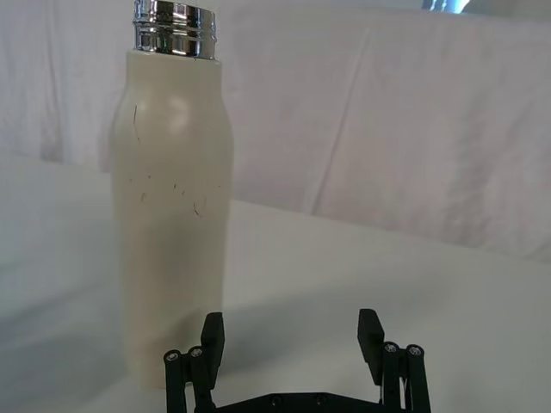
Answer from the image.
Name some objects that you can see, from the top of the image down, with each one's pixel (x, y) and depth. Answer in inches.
white fabric curtain: [437, 126], 19.5 in
cream water bottle: [171, 136], 6.3 in

